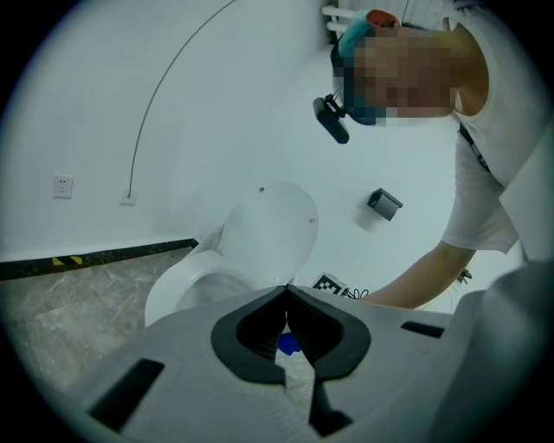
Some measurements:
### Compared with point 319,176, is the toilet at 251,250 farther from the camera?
No.

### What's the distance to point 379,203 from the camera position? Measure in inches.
24.9 in.

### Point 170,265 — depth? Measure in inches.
28.2 in.

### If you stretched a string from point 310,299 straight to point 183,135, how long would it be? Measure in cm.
86.9 cm.

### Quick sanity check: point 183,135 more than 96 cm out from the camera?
No.

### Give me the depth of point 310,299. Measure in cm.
7.8 cm.

